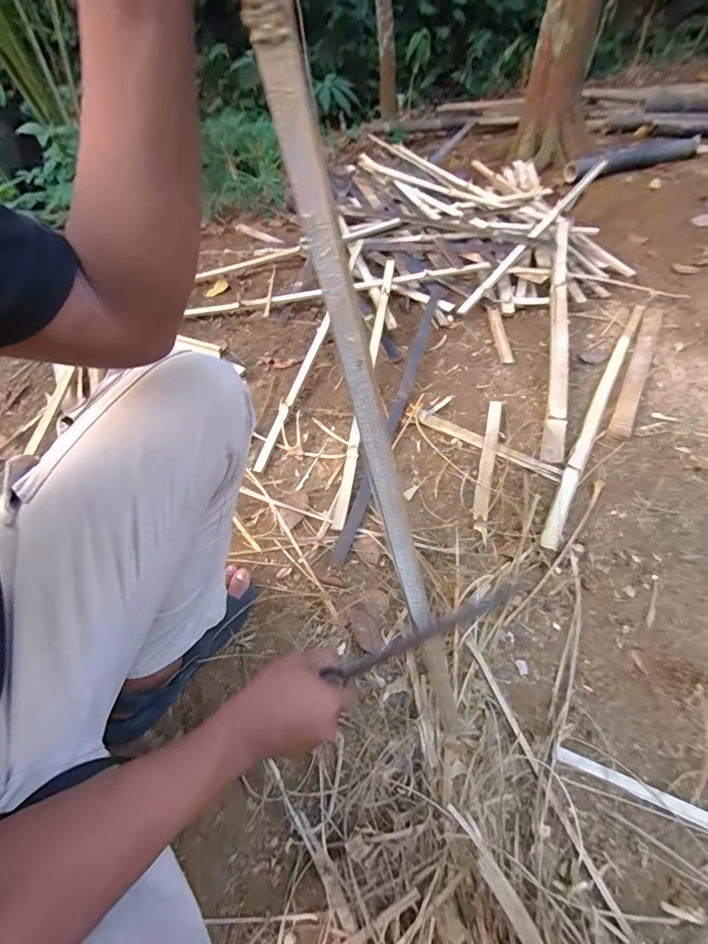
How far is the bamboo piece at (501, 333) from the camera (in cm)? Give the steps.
Opposite edges: (490, 306), (507, 364)
Physical span ≈ 16.1 cm
Span in the image = √((507 - 490)² + (364 - 306)²) = 60 px
Focal length ≈ 430 px
Depth = focal length × physical span / span in the image = 430 × 16.1 / 60 = 115.4 cm
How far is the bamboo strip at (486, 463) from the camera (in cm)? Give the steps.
Opposite edges: (496, 401), (477, 526)
Physical span ≈ 25.7 cm
Span in the image = √((496 - 477)² + (526 - 401)²) = 126 px
Depth = focal length × physical span / span in the image = 430 × 25.7 / 126 = 87.7 cm
